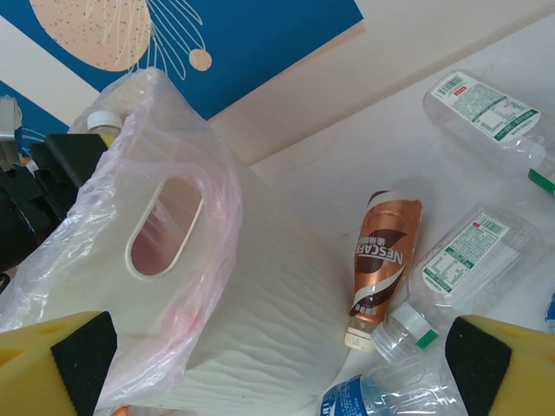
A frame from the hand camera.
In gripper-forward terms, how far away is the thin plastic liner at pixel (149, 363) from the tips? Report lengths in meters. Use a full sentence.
Looking down the gripper's axis, the fingertips are behind the thin plastic liner at pixel (149, 363) by 0.066 meters.

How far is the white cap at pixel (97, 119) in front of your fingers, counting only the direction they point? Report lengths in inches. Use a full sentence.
Only counting the approach direction, the white cap at pixel (97, 119) is forward of the fingertip plane by 10.2 inches.

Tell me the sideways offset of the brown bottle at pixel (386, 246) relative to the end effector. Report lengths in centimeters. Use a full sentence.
Laterally, the brown bottle at pixel (386, 246) lies away from the gripper tips by 10.6 centimeters right.

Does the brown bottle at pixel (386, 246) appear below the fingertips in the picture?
No.

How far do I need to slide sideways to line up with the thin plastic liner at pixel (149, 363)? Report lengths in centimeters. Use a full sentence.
Measured sideways from the fingers, the position of the thin plastic liner at pixel (149, 363) is 7.5 centimeters left.

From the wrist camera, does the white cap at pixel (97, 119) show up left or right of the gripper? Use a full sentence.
Aligning the TCP with the white cap at pixel (97, 119) requires a shift to the left.

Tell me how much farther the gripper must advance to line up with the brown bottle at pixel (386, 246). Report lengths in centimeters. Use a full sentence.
The approach-axis offset between the TCP and the brown bottle at pixel (386, 246) is 21.7 centimeters.

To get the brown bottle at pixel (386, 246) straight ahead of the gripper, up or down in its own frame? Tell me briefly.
It's down in the gripper's frame.

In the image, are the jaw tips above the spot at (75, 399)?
Yes.

